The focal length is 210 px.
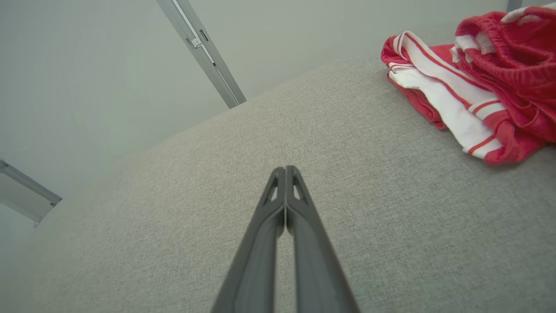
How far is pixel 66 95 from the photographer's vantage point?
27.94 inches

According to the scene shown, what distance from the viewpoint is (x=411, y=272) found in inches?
5.43

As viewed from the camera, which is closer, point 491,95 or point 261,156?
point 491,95

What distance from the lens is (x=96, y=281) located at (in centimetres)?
24.6

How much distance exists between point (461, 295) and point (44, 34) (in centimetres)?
103.2

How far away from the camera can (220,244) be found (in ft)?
0.683

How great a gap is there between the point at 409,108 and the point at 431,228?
0.136m

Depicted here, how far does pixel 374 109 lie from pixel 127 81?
788mm

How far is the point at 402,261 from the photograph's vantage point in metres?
0.144

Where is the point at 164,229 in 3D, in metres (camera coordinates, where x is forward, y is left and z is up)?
(0.255, 0.135, -0.090)

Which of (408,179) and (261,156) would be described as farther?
(261,156)

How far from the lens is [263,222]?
7.2 cm

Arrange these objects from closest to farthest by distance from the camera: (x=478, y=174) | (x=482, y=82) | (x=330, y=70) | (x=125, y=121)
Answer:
1. (x=478, y=174)
2. (x=482, y=82)
3. (x=330, y=70)
4. (x=125, y=121)

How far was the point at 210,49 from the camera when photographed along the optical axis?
68.0 cm

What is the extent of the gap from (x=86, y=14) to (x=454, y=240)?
3.019 ft

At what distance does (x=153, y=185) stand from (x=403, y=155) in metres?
0.349

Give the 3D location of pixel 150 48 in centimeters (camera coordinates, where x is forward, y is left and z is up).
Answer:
(65.5, 39.1, 32.9)

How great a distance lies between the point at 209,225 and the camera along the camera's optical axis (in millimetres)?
230

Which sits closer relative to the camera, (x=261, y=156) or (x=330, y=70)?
(x=261, y=156)

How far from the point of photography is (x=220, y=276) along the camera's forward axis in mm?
189

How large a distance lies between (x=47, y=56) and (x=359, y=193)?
97.1cm

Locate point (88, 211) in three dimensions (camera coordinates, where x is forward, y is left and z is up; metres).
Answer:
(0.389, 0.353, -0.107)

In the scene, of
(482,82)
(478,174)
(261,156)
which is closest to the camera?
(478,174)
